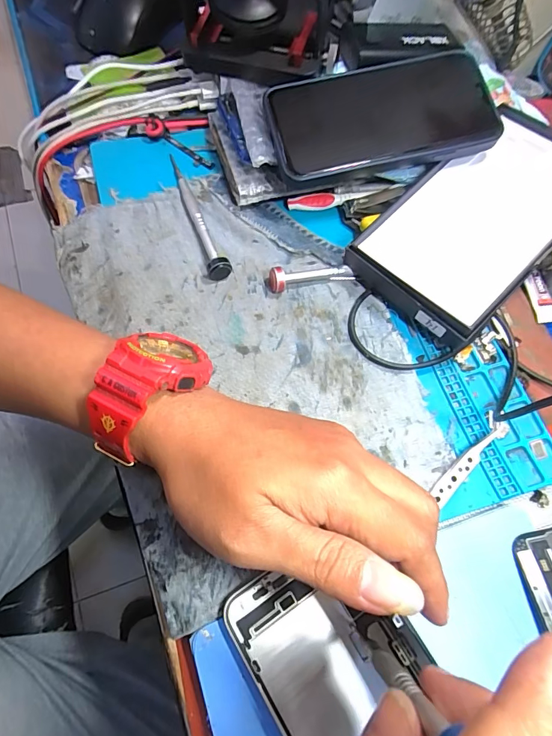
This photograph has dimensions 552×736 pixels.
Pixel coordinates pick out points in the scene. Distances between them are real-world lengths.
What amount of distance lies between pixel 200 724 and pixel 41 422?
36.1 cm

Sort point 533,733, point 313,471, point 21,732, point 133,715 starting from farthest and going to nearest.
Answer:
point 133,715, point 21,732, point 313,471, point 533,733

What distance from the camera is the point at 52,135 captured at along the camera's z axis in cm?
33.2

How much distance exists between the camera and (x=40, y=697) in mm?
387

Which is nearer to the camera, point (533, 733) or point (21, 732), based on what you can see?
point (533, 733)

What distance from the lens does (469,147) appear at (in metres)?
0.291

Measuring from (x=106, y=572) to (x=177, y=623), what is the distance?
2.844ft

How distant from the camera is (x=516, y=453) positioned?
0.256m

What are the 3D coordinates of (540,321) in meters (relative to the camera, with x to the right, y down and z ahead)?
(0.202, -0.035, 0.307)

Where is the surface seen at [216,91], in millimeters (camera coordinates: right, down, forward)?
(-51, -234, 342)

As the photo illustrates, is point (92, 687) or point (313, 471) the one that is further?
point (92, 687)

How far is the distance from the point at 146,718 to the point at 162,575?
1.081 ft

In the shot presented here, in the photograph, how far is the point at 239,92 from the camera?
32.0cm

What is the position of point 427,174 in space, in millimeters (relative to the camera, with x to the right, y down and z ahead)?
(111, -141, 297)

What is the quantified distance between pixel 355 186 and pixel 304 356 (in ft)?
0.491

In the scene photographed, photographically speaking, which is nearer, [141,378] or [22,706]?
[141,378]

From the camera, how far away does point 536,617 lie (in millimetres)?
216

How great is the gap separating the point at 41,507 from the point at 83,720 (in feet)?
0.719

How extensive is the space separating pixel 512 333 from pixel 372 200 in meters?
0.146

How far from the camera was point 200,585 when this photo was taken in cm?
20.6

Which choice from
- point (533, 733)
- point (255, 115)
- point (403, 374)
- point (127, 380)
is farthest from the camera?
point (255, 115)

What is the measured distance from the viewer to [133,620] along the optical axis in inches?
30.14

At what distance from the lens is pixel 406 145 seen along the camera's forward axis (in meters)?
0.281
